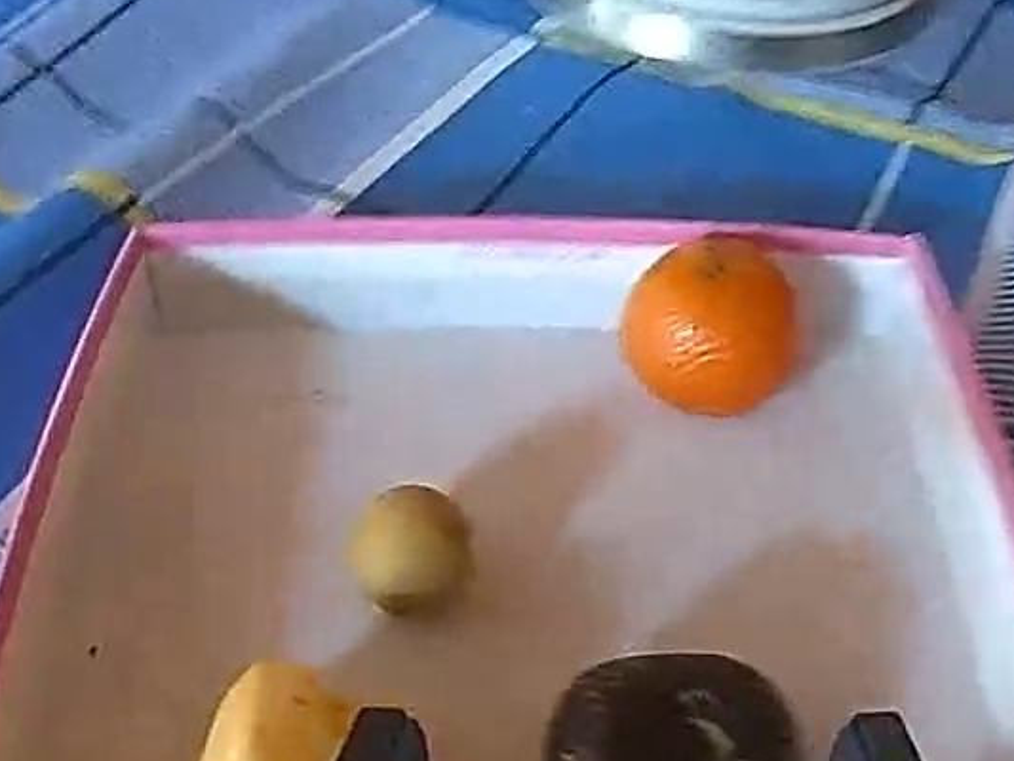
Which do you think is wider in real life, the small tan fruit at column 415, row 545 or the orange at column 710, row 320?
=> the orange
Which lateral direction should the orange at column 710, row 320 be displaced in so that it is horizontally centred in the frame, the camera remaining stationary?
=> left
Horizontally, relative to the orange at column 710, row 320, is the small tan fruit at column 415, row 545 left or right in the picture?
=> left
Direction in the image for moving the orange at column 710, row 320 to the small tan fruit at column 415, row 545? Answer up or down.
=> down
